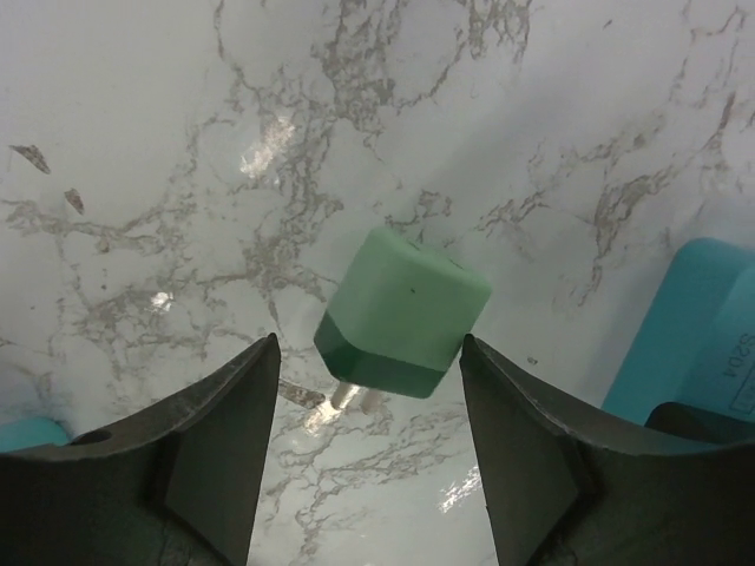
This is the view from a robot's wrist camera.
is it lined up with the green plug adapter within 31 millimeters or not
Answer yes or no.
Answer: yes
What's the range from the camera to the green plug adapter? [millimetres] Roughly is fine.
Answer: It's 139 millimeters away.
